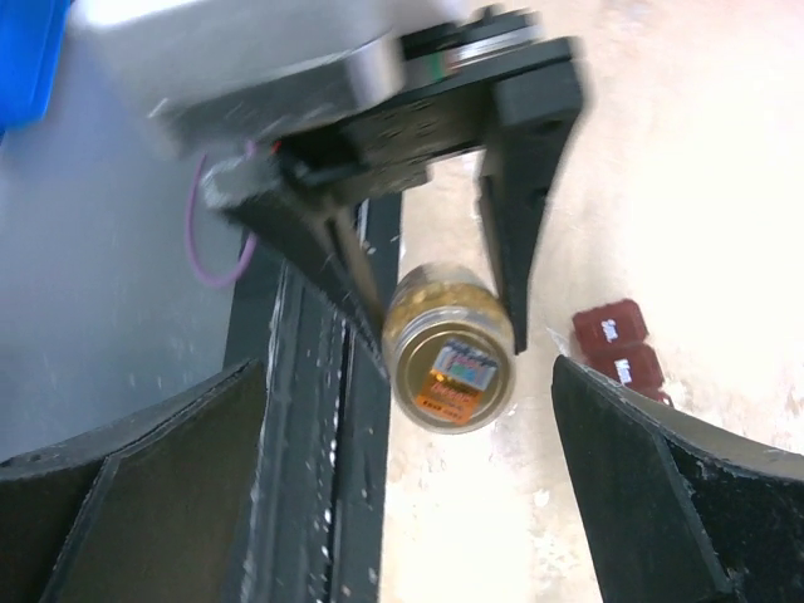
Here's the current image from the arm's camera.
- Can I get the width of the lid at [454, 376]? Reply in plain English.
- I'd say 3.7 centimeters.
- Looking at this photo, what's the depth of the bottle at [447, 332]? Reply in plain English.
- Somewhere near 15.3 centimeters.
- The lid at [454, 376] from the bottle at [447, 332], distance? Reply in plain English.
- Around 1.4 centimeters, point to point.
